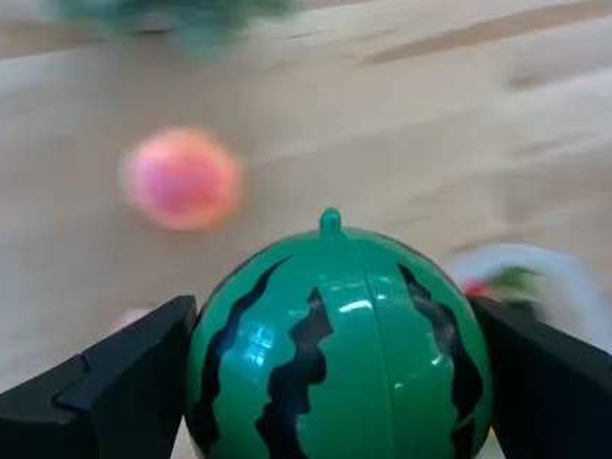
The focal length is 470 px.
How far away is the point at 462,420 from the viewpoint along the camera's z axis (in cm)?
7.7

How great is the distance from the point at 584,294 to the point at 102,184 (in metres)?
0.34

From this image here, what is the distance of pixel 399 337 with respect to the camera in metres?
0.07

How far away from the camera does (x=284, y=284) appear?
0.266 ft

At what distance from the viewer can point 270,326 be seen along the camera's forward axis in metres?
0.08

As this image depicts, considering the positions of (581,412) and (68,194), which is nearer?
(581,412)

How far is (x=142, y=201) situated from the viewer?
228 millimetres

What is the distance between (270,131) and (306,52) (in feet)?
0.19

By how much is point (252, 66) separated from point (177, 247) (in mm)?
119

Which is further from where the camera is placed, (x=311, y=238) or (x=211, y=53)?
(x=211, y=53)

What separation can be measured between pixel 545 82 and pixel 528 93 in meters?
0.02

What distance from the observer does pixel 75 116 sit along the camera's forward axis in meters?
0.25

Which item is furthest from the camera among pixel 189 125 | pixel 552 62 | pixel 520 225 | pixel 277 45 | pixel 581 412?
pixel 552 62

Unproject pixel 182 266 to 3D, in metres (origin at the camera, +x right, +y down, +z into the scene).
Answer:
(-0.069, 0.020, 0.257)

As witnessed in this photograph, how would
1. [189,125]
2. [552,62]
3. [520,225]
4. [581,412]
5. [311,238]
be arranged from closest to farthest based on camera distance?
[581,412], [311,238], [189,125], [520,225], [552,62]

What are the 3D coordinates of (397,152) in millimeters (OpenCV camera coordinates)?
(61, -51, 312)

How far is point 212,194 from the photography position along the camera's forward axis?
0.23 m

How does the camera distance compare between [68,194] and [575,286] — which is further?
[575,286]

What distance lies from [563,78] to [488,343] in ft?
1.16

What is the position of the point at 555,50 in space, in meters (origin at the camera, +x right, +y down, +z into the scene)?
(0.197, -0.141, 0.372)

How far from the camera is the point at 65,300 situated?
23.5 centimetres

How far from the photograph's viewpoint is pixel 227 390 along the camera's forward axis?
3.04 inches

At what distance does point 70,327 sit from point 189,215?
86 mm
